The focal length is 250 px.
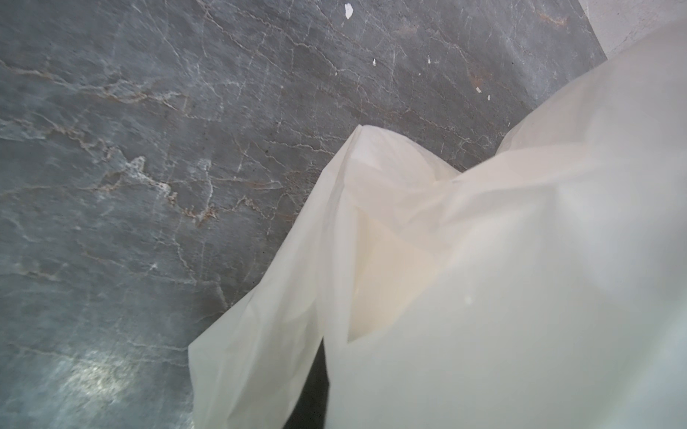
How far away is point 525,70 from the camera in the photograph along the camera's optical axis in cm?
24.9

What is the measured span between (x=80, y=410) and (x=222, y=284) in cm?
6.0

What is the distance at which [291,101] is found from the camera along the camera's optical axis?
5.42 inches

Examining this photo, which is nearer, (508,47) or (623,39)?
(508,47)

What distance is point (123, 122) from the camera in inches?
4.13

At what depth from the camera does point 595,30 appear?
0.341 metres

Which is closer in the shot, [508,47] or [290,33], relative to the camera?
[290,33]

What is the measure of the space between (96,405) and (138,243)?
0.057 m

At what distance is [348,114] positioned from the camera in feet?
0.503

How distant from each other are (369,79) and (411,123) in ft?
0.135

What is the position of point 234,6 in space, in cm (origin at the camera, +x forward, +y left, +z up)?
(12.7, 5.7, 10.2)

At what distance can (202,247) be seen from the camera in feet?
0.380

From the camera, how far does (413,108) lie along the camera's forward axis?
178 millimetres

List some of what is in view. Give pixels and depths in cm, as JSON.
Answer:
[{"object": "floor", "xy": [144, 146], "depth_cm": 10.8}]

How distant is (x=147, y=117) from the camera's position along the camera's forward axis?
4.28 inches

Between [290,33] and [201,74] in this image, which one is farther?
[290,33]

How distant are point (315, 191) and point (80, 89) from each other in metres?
0.105

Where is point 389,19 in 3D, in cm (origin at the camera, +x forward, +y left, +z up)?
(17.3, -3.3, 13.1)
